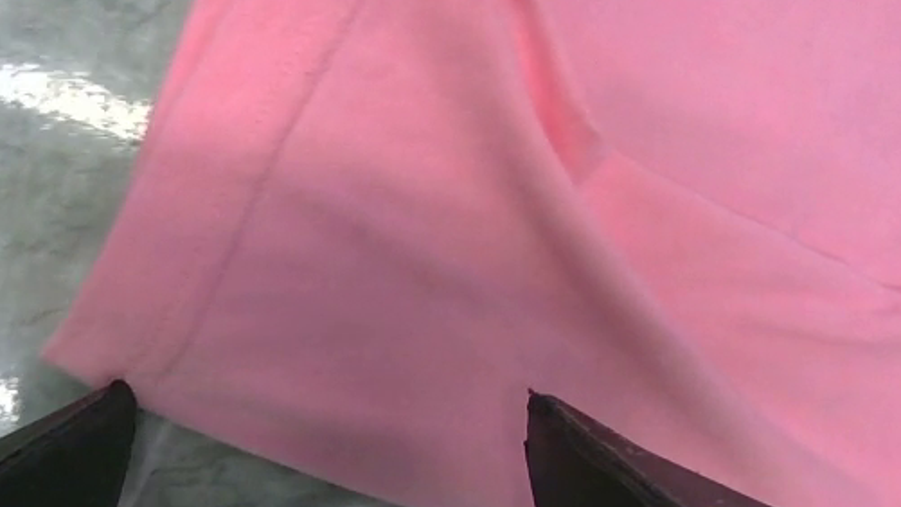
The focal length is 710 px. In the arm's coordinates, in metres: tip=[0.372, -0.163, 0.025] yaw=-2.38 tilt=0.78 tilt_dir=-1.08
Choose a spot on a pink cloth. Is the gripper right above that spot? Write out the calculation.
Pink cloth: pixel (585, 146)
Going straight down, the gripper lands at: (313, 392)
Error right in the image ≈ 0.064 m
Error up in the image ≈ 0.057 m
Image right, in the arm's axes = (cos(yaw), sin(yaw)) = (cos(-2.38), sin(-2.38)) = (-0.724, -0.690)
Image up, in the arm's axes = (-sin(yaw), cos(yaw)) = (0.690, -0.724)
Move = error right * image right + error up * image up = 0.064 * (-0.724, -0.690) + 0.057 * (0.690, -0.724) = (-0.007, -0.085) m
New position = tip + move = (0.372, -0.163) + (-0.007, -0.085) = (0.365, -0.248) m
Distance to move = sqrt((-0.007)^2 + (-0.085)^2) = 0.085 m
Lined up (within 0.02 m)? 0.085 >= 0.02, so no
